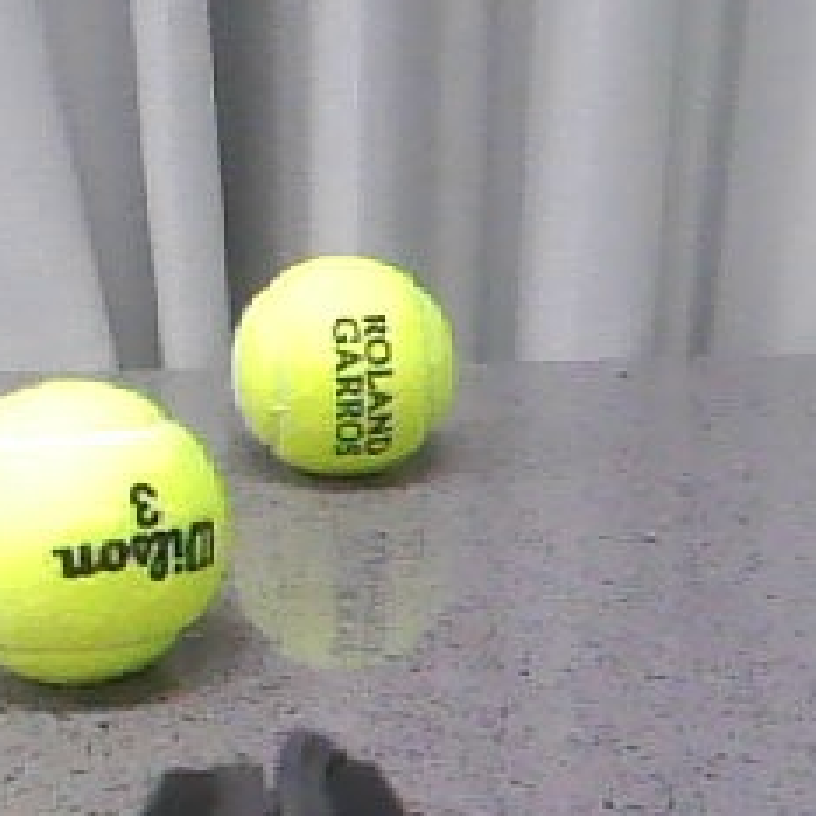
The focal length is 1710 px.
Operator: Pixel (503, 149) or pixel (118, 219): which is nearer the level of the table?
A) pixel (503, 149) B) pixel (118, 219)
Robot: B
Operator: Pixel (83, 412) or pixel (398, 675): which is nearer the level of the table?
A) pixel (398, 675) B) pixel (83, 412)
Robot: A
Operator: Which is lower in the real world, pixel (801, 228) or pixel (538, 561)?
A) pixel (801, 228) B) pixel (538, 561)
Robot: B
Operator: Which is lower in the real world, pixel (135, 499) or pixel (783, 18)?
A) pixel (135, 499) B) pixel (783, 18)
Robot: A
